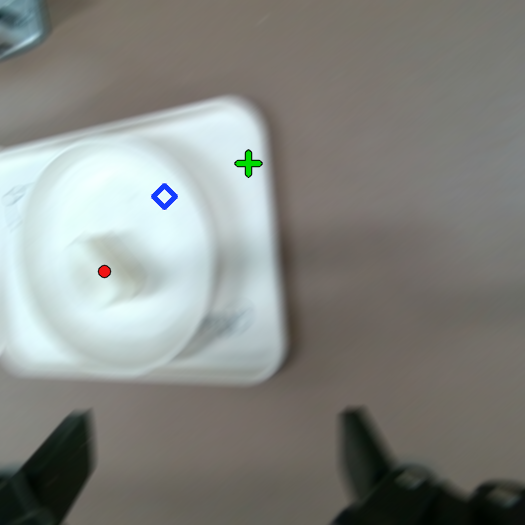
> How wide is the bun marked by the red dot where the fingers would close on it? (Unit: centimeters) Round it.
about 5 centimetres
